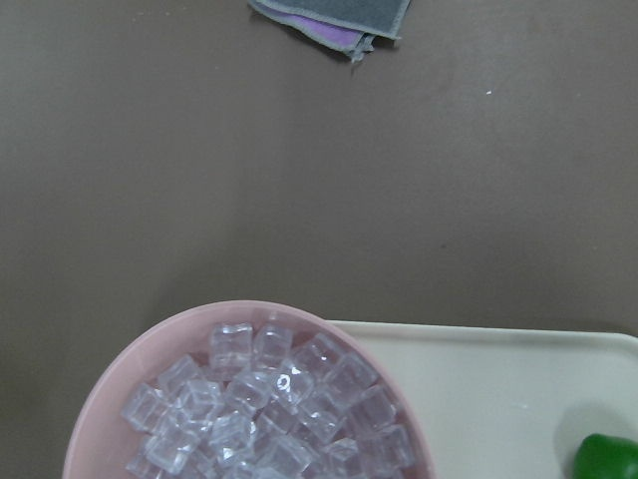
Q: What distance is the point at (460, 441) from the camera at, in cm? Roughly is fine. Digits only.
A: 30
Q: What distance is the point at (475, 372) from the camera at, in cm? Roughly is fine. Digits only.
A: 31
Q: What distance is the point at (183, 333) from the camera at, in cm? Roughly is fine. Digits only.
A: 28
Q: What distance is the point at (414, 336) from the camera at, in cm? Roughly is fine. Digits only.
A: 32
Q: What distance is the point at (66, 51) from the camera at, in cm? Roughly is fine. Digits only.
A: 44
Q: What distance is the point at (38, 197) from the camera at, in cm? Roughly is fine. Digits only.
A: 41
